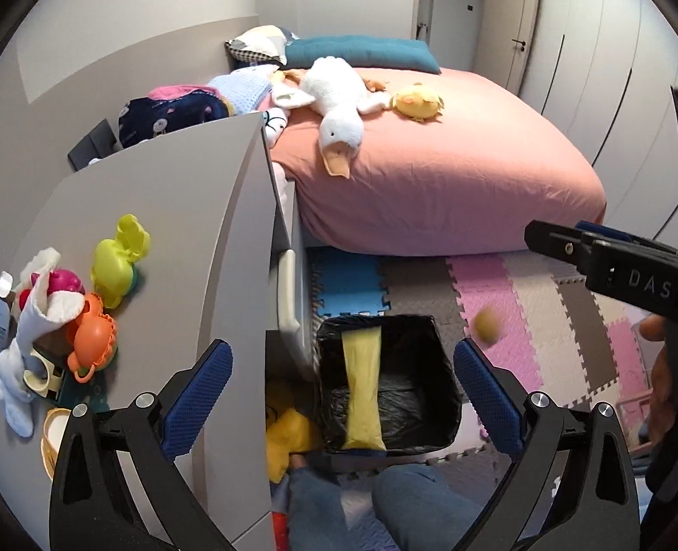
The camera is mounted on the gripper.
Query: How much farther away does point [244, 102] sit than point [448, 404]?
Result: 9.7 cm
Query: Is point [506, 239] or is point [296, 425] the farther one from the camera?
Result: point [506, 239]
Query: Taking point [312, 405] as the closer one, how much farther is point [353, 67]?
Result: 63.7 cm
Query: Could you tell me how far apart the black-lined trash bin at [435, 344] and point [312, 405] really are?
Result: 41.6 cm
Query: What's the depth of the black-lined trash bin at [435, 344] in this frame?
Result: 69.2 cm
Query: What distance is point [306, 273] from the camera at?
Result: 100.9 cm
Query: What's the 3D distance point [506, 239] to point [353, 67]?
Result: 144.2 cm
